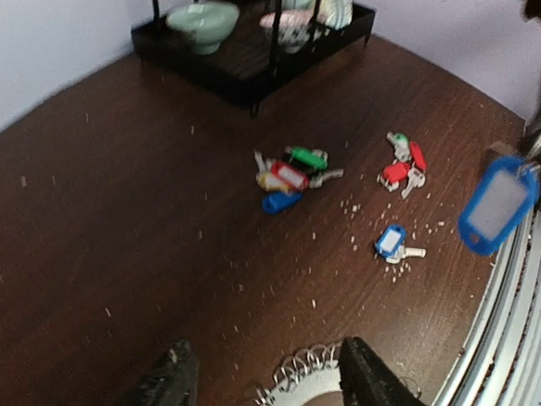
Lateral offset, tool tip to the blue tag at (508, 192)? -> Right by 8.4 cm.
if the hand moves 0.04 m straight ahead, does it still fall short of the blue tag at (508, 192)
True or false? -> False.
